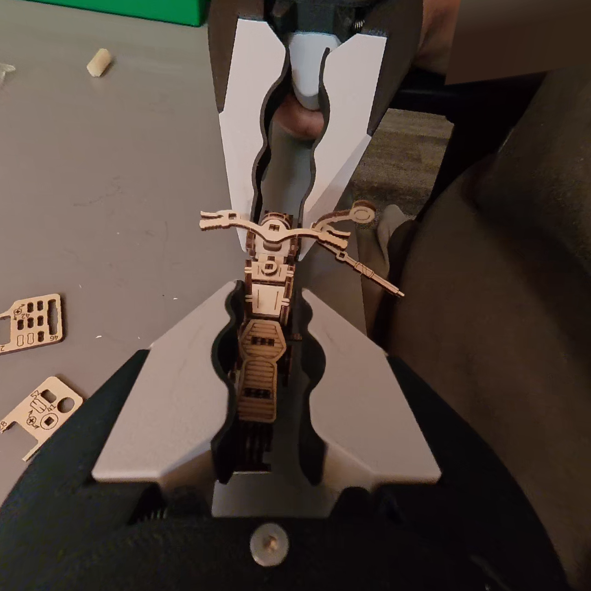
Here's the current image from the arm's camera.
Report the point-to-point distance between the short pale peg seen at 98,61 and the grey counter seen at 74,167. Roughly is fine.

approx. 11 cm

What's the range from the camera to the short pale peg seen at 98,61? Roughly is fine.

approx. 27 cm

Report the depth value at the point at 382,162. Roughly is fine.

approx. 145 cm

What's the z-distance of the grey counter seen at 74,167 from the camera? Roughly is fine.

approx. 22 cm

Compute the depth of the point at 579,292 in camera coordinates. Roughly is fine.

approx. 16 cm

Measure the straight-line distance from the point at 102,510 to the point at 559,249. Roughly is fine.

approx. 21 cm

